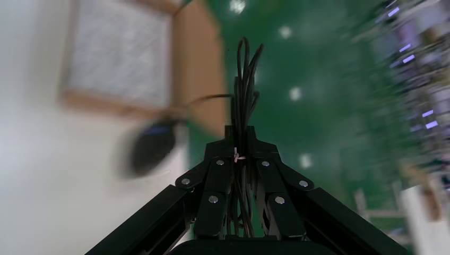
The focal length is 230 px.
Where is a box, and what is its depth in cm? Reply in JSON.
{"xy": [138, 71], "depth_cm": 41.4}
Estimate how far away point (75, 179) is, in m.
0.326
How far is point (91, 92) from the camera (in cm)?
36.2
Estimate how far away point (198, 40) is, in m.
0.489
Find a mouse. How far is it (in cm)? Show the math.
Position in the image: (154, 144)
Opposite edges: (131, 166), (177, 120)
Size in the image = sqrt((177 - 131)^2 + (166 - 120)^2) = 65 px
Actual size ≈ 11.7 cm
Distance from the camera = focal length * actual size / size in the image = 230 * 11.7 / 65 = 41.4 cm
